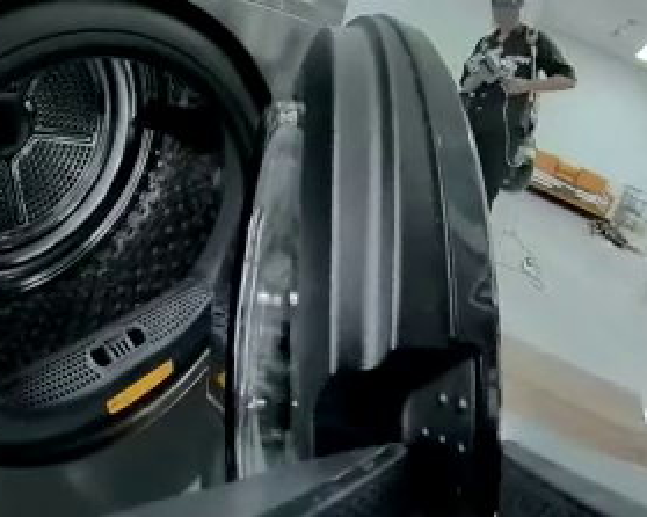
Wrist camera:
which is deeper the spot at [569, 114] or the spot at [557, 253]
Answer in a sentence. -> Between the spot at [557, 253] and the spot at [569, 114], the one that lies farther from the camera is the spot at [569, 114].
Can you tell me whether the spot at [601, 316] or the spot at [555, 130] is closer to the camera? Answer in a sentence. -> Of the spot at [601, 316] and the spot at [555, 130], the camera is closer to the spot at [601, 316].
The spot at [622, 288] vs the spot at [629, 121]: is the first one nearer the camera? Yes or no? -> Yes.
Q: distance between the spot at [601, 316] and the spot at [557, 253], in meters? Answer in a sentence. -> The straight-line distance between the spot at [601, 316] and the spot at [557, 253] is 1.02 m.
